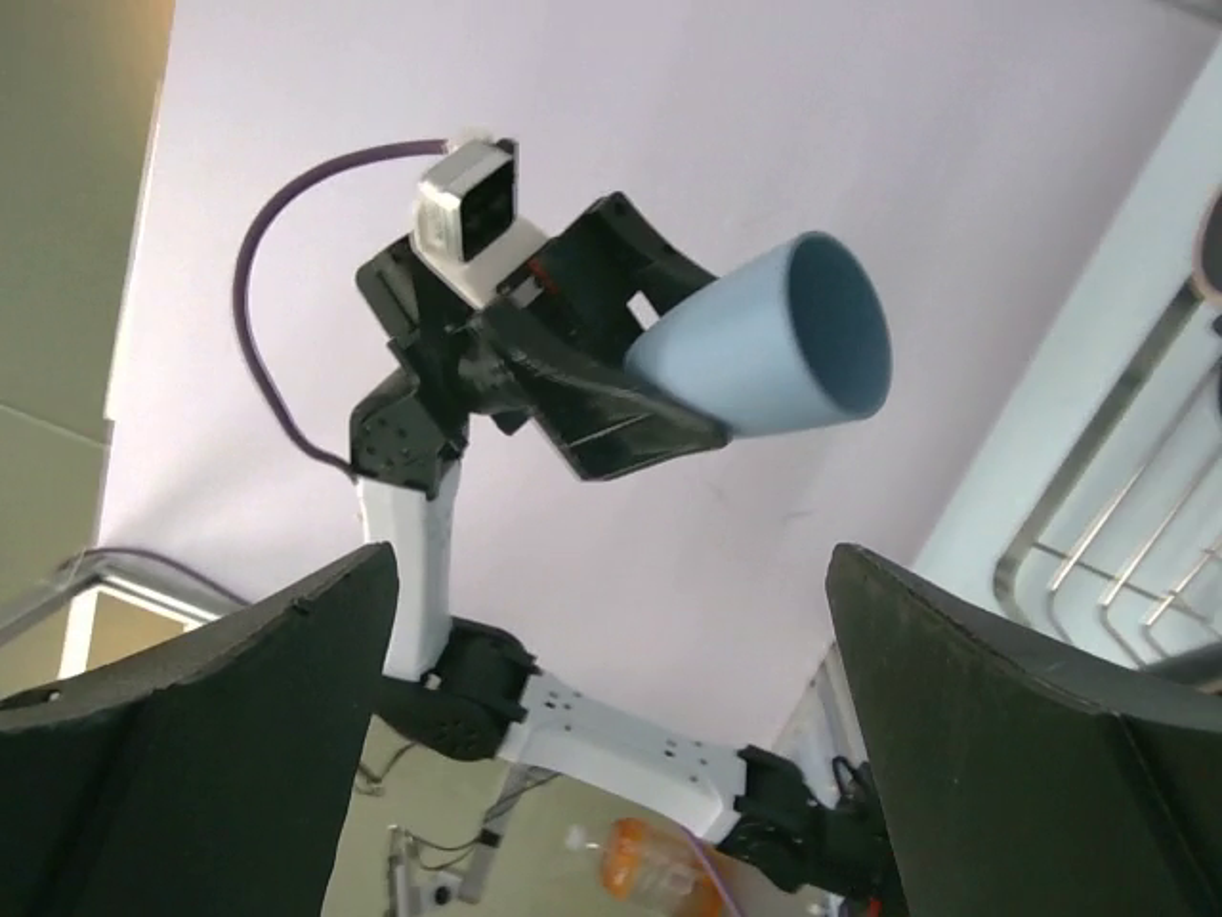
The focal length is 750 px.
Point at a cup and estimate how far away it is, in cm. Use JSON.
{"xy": [764, 354], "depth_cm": 27.4}
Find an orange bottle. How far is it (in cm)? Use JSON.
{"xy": [640, 860], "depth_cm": 94.1}
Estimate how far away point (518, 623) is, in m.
0.946
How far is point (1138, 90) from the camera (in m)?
0.691
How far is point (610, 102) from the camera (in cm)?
73.9
